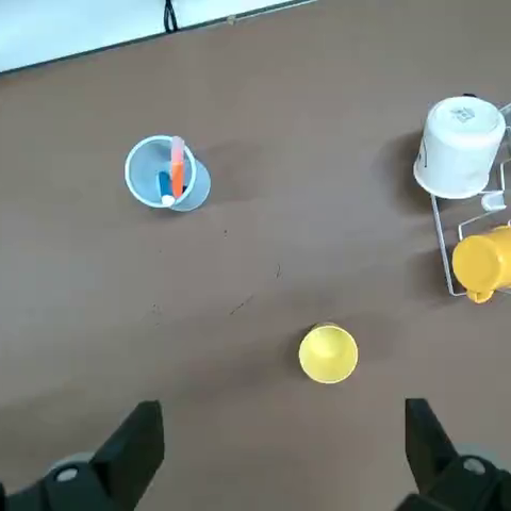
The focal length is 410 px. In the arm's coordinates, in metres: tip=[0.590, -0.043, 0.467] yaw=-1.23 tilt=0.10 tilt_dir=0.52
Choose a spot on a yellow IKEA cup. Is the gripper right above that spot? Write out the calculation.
Yellow IKEA cup: at (328, 350)
Where the gripper would land: (311, 288)
Gap right in the image ≈ 0.024 m
Gap up in the image ≈ -0.084 m
Image right, in the arm's axes = (cos(yaw), sin(yaw)) = (cos(-1.23), sin(-1.23)) = (0.334, -0.942)
Image up, in the arm's axes = (-sin(yaw), cos(yaw)) = (0.942, 0.334)
Move = gap right × image right + gap up × image up = 0.024 × (0.334, -0.942) + (-0.084) × (0.942, 0.334) = (-0.071, -0.051) m
Goal = tip + move = (0.590, -0.043) + (-0.071, -0.051) = (0.519, -0.094) m
Length of the move = √((-0.071)² + (-0.051)²) = 0.087 m
Lined up (within 0.02 m)? 0.087 ≥ 0.02, so no
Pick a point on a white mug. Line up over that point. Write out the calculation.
White mug: at (463, 133)
Where the gripper would land: (311, 288)
Gap right in the image ≈ 0.169 m
Gap up in the image ≈ 0.183 m
Image right, in the arm's axes = (cos(yaw), sin(yaw)) = (cos(-1.23), sin(-1.23)) = (0.334, -0.942)
Image up, in the arm's axes = (-sin(yaw), cos(yaw)) = (0.942, 0.334)
Move = gap right × image right + gap up × image up = 0.169 × (0.334, -0.942) + 0.183 × (0.942, 0.334) = (0.229, -0.098) m
Goal = tip + move = (0.590, -0.043) + (0.229, -0.098) = (0.819, -0.141) m
Length of the move = √(0.229² + (-0.098)²) = 0.249 m
Lined up before the move (within 0.02 m)? 0.249 ≥ 0.02, so no
